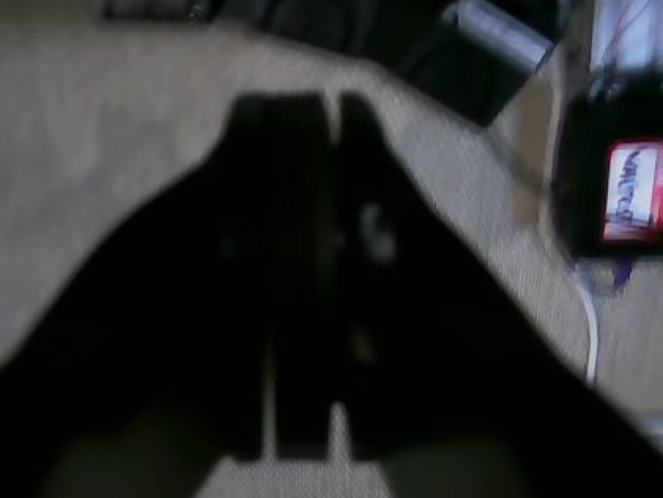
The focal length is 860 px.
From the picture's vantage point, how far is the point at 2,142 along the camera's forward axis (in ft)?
2.414

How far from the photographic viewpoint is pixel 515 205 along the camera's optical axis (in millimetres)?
740

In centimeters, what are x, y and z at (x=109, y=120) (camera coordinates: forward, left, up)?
(71.7, 19.0, 11.0)

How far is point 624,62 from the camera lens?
0.593 metres

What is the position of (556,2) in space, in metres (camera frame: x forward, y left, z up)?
(0.580, -0.152, 0.168)

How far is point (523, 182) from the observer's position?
28.64 inches

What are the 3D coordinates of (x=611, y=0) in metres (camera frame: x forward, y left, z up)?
(0.571, -0.186, 0.166)

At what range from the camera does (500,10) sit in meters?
0.585

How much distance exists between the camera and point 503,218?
2.455 ft

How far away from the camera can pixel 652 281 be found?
0.820 metres

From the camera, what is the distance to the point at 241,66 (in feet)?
2.241

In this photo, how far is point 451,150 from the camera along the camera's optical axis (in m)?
0.716

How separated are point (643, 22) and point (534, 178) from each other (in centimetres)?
17.9
